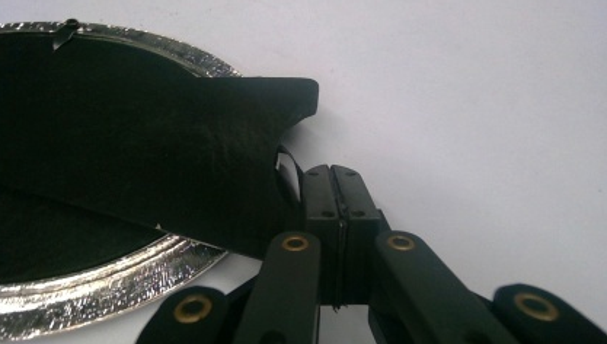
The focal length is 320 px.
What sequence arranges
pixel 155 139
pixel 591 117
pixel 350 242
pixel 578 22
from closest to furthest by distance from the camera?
1. pixel 350 242
2. pixel 155 139
3. pixel 591 117
4. pixel 578 22

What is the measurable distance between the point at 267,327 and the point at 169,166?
0.207 feet

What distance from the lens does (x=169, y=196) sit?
9.1 centimetres

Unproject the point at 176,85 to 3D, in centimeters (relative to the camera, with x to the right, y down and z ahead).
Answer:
(-4.5, -3.1, 11.3)

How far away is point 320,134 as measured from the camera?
0.131 meters

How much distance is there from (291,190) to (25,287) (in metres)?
0.072

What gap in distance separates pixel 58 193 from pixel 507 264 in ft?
0.481

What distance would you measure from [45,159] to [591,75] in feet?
0.784

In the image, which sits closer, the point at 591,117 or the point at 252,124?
the point at 252,124

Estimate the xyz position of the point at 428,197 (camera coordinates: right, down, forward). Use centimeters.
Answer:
(4.8, 1.0, 12.2)

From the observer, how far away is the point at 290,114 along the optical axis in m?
0.104

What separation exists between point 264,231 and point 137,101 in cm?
6.5

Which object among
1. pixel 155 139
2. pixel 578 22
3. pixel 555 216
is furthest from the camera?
pixel 578 22

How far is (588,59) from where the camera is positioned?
16.7 cm

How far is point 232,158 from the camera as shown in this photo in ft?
0.314

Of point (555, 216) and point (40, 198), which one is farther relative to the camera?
point (555, 216)

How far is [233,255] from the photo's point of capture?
0.091 meters

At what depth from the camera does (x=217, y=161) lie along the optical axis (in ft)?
0.313

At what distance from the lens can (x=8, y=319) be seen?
75 mm

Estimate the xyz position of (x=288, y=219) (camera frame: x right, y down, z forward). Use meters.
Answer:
(-0.004, 0.013, 0.088)

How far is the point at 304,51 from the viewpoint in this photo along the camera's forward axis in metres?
0.153

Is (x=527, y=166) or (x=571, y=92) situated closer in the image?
(x=527, y=166)

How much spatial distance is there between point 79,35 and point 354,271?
13.7 centimetres
